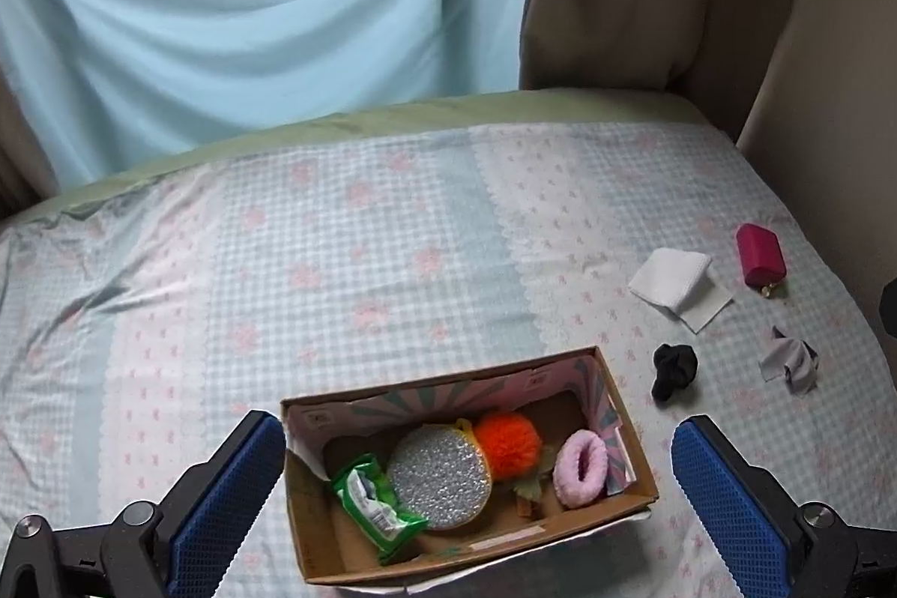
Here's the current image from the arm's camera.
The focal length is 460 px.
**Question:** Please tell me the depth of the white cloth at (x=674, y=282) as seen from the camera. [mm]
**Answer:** 622 millimeters

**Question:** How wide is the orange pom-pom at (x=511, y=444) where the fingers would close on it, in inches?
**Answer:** 2.3 inches

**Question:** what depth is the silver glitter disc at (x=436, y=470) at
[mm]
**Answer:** 457 millimeters

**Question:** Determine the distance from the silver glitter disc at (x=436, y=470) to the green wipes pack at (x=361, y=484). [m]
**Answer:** 0.080 meters

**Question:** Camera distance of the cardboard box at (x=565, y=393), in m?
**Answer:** 0.540 meters

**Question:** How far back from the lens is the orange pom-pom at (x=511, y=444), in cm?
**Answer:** 45.4 centimeters

